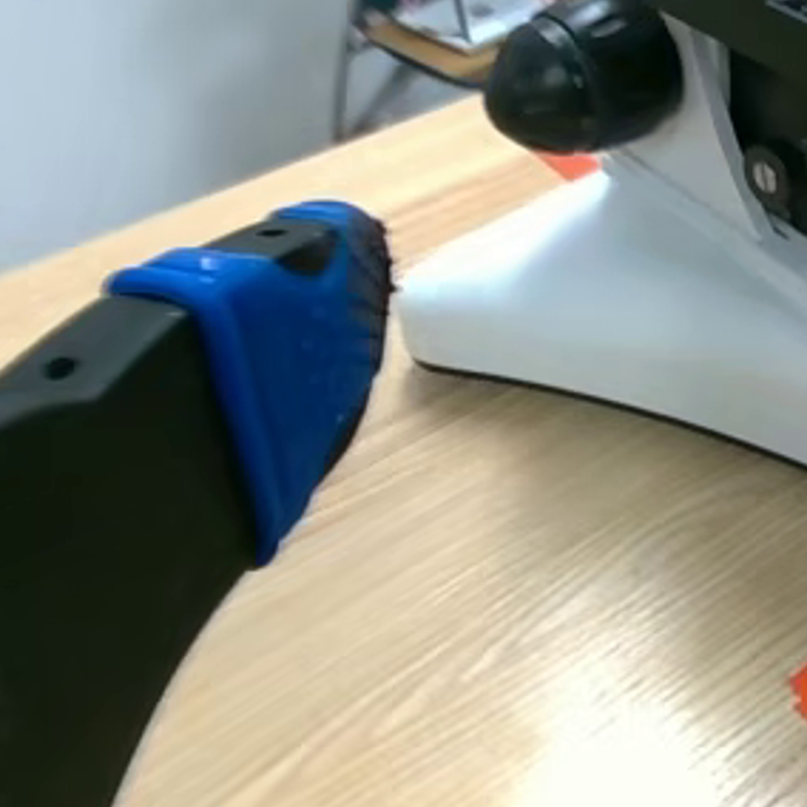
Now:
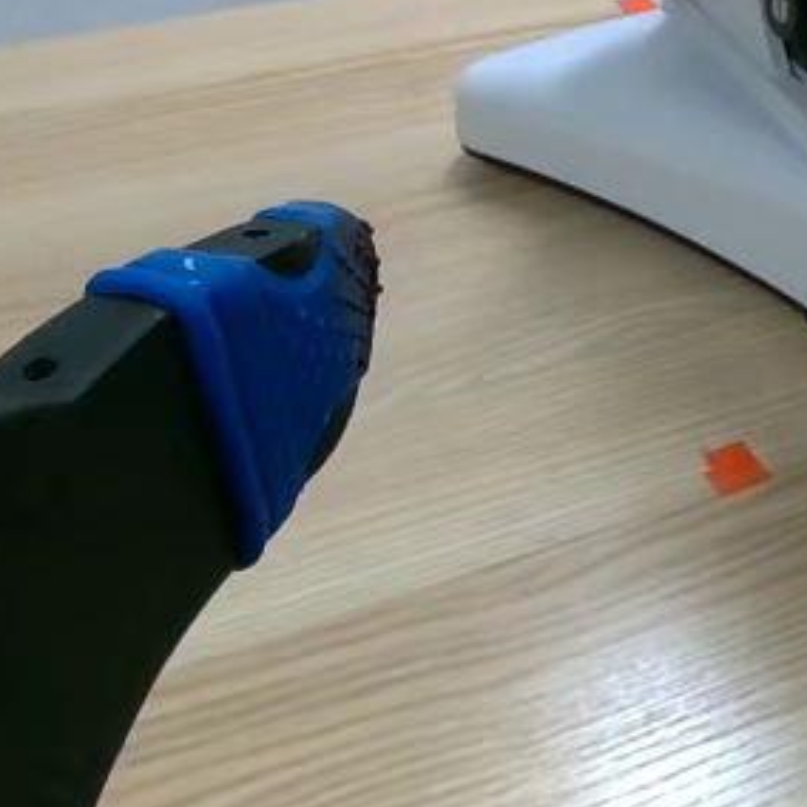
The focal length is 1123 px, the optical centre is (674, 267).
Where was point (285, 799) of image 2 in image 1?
out of view
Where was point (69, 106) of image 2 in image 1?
out of view
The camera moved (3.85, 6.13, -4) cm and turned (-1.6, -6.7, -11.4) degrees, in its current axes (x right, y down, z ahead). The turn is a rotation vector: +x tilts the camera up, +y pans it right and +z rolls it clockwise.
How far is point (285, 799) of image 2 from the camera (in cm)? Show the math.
Match in image 1: out of view, so can't triangulate
Estimated depth ≈ 27.9 cm
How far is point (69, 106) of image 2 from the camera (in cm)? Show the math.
Match in image 1: out of view, so can't triangulate
Estimated depth ≈ 51.8 cm
